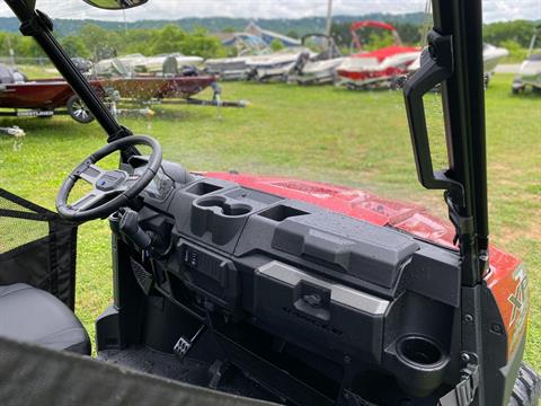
Report the depth value at the dashboard cup holder seen at [225, 206].
A: 2.5m B: 1.7m
Answer:
A
